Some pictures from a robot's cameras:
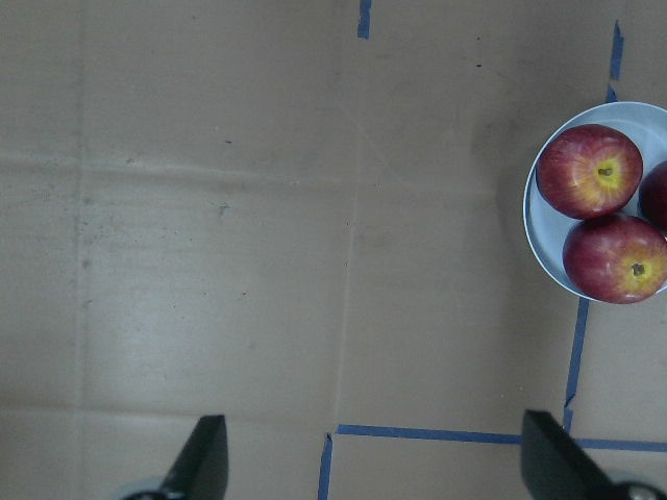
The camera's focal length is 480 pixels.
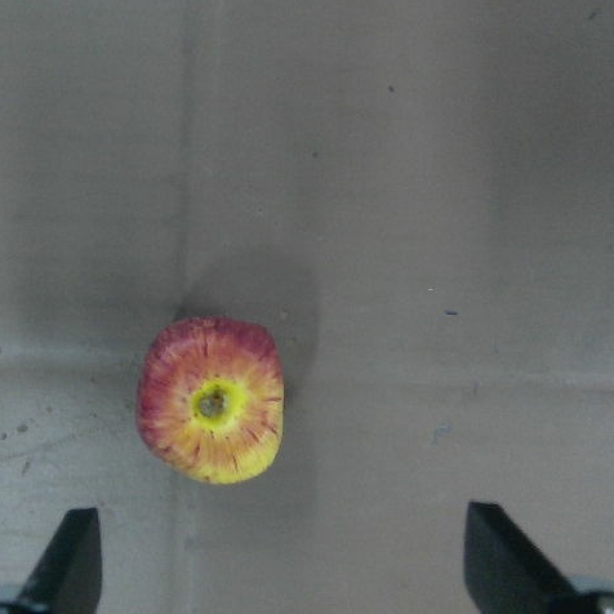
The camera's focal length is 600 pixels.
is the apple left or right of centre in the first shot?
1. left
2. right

2. right

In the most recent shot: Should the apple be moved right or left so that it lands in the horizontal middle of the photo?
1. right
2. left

1. right

